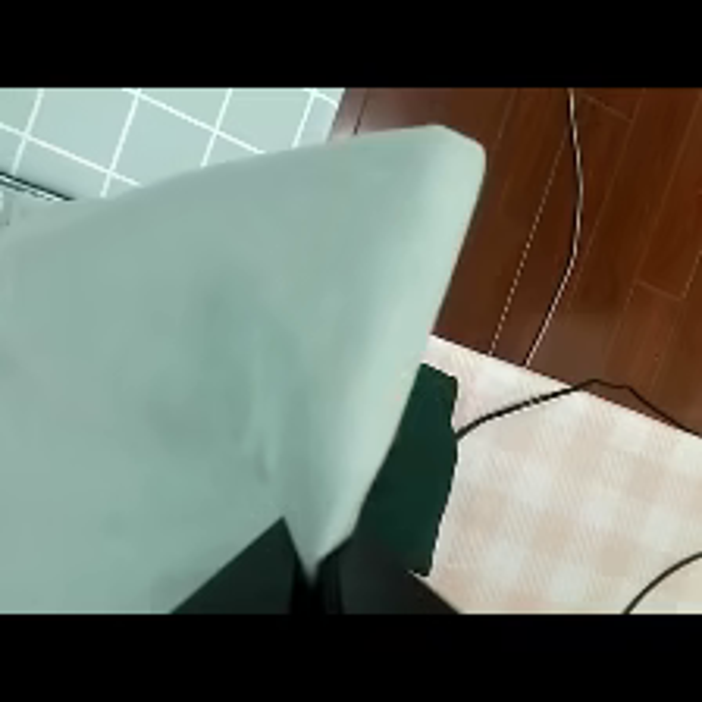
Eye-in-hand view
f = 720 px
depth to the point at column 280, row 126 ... 0.530 m
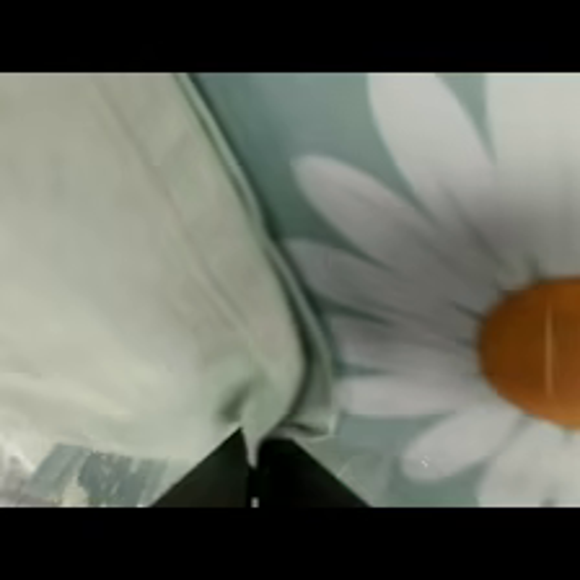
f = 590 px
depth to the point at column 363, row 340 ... 0.147 m
